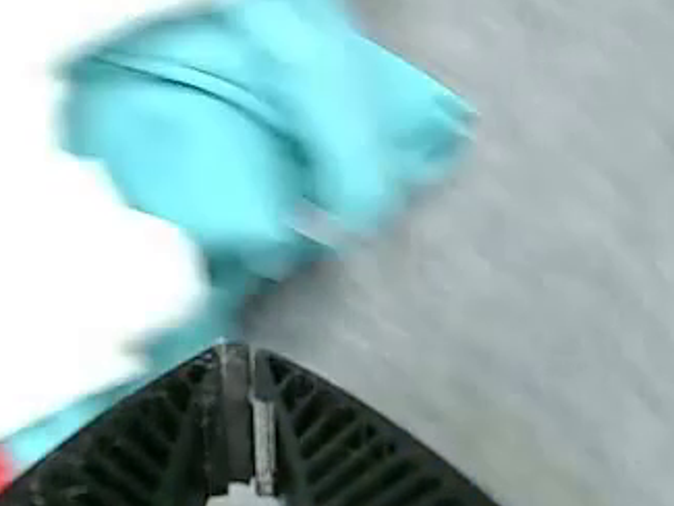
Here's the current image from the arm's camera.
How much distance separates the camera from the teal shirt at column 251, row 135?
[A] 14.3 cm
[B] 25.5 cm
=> B
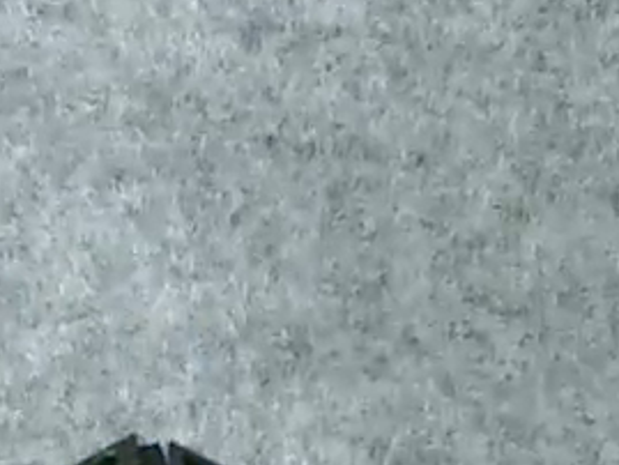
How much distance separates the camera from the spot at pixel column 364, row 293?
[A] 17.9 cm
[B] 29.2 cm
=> A
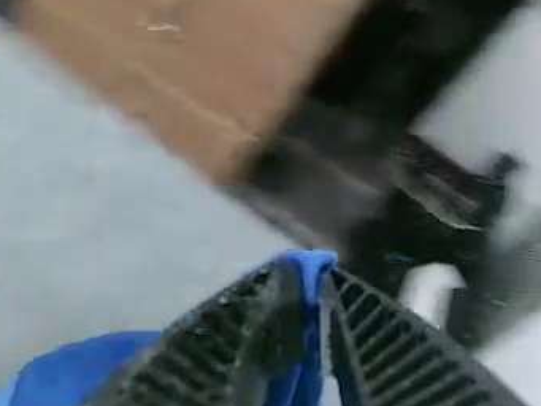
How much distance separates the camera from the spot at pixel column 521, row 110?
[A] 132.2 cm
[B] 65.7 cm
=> A
